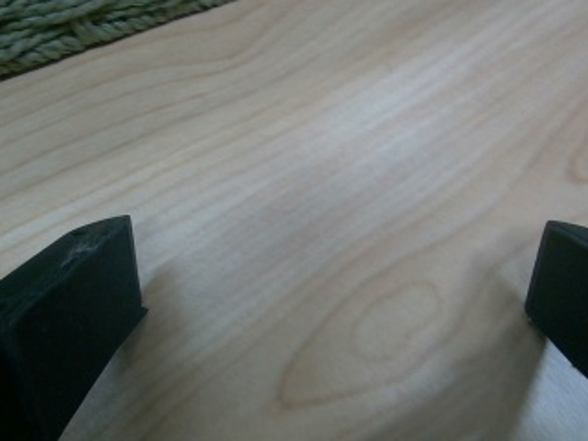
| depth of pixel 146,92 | 12.3 cm |
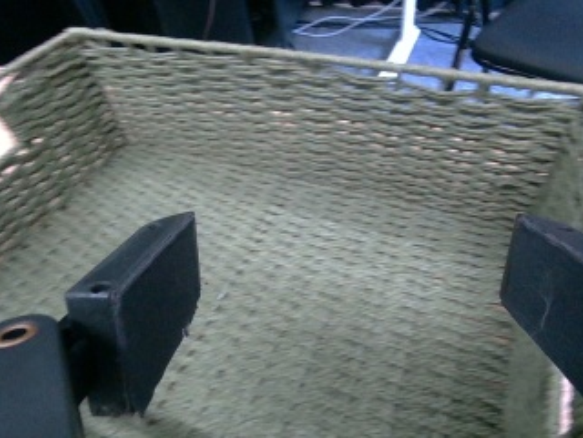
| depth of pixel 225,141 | 34.6 cm |
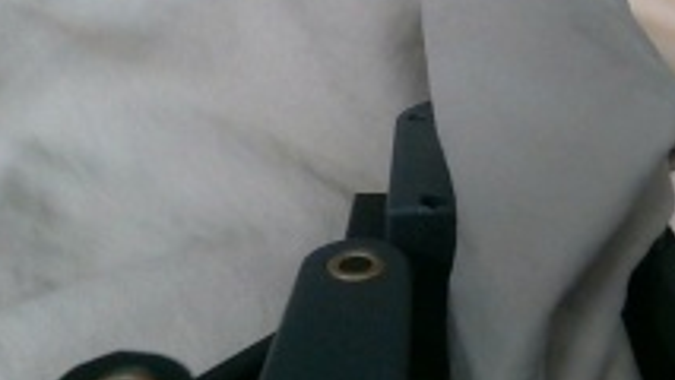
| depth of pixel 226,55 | 11.2 cm |
